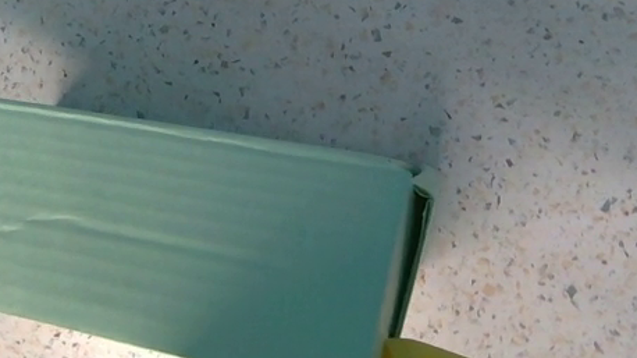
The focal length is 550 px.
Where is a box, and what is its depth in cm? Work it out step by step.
Location: (256, 255)
Edges: (105, 335), (155, 123)
Apparent span = sqrt((155 - 105)^2 + (335 - 123)^2) = 218 px
True span ≈ 3.8 cm
Depth = focal length * true span / apparent span = 550 * 3.8 / 218 = 9.6 cm
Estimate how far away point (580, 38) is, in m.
0.182
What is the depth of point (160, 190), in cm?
9.5
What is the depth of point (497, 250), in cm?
19.1
